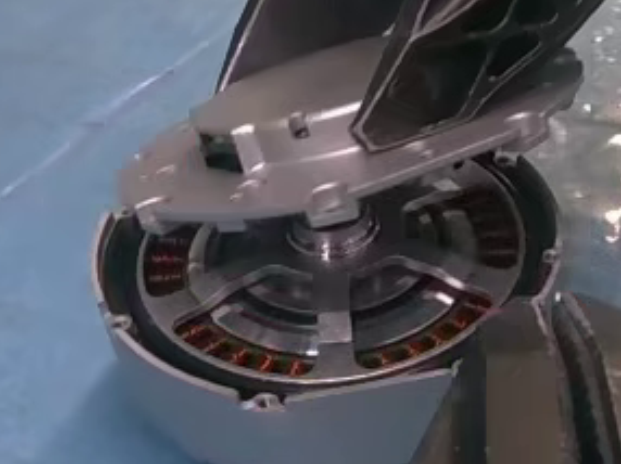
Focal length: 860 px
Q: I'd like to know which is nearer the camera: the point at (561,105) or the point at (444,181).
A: The point at (561,105).
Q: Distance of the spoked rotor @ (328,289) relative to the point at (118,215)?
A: Approximately 1.9 inches.
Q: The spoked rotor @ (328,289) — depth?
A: The depth is 6.1 inches.
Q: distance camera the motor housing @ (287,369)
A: That's 5.8 inches.
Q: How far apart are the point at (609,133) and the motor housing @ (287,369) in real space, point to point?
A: Looks like 5.8 inches.
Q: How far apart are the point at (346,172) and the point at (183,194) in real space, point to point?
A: Looks like 1.1 inches.
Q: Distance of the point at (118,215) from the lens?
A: It's about 6.9 inches away.
